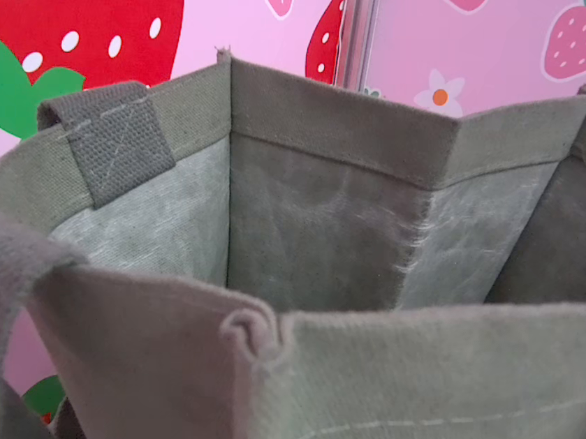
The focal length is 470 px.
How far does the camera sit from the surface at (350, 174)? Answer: About 21.1cm
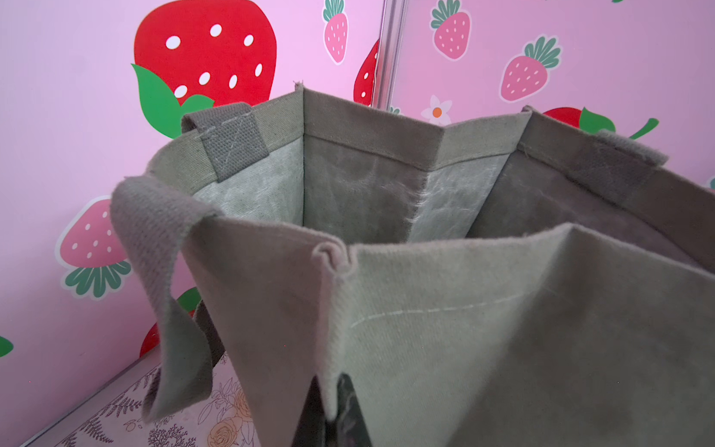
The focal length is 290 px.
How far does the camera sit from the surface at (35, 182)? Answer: About 20.3cm
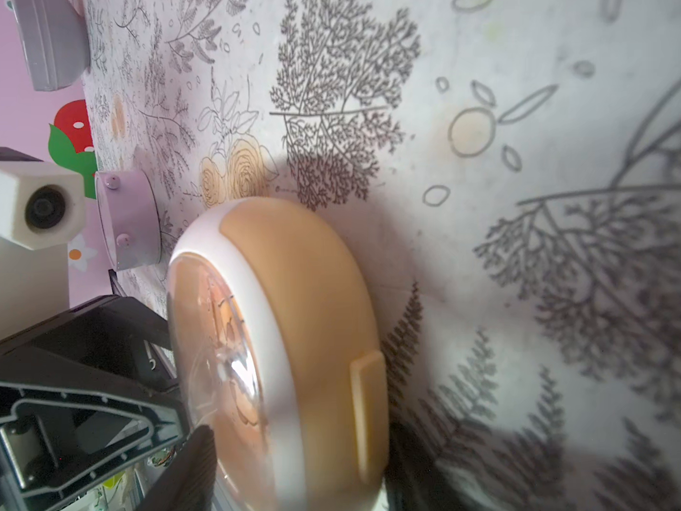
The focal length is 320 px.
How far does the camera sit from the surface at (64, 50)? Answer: About 33.2cm
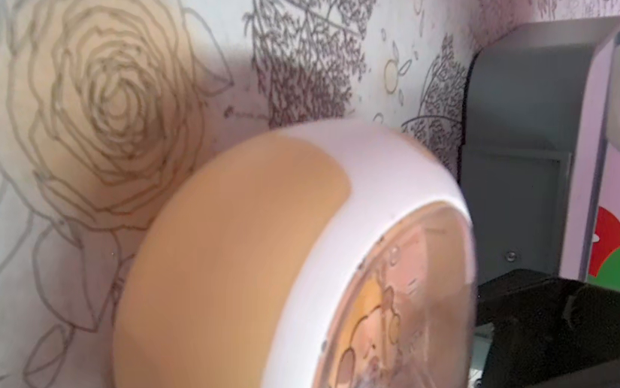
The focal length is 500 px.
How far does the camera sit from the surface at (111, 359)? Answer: About 8.3cm
